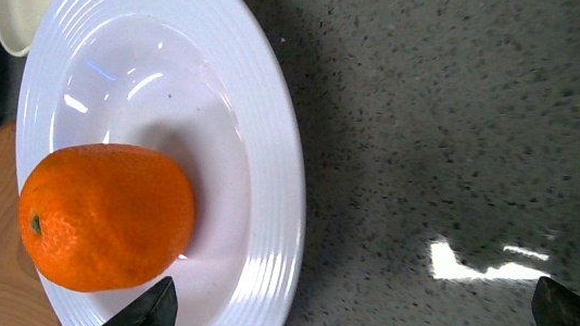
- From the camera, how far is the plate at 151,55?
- 22.1 centimetres or so.
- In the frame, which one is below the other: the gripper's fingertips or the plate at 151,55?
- In the frame, the gripper's fingertips are below the plate at 151,55.
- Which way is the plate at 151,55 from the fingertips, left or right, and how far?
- Just about 9.0 centimetres to the left.
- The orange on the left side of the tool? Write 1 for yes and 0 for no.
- 1
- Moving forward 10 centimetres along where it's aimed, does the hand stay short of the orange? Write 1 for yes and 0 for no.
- 0
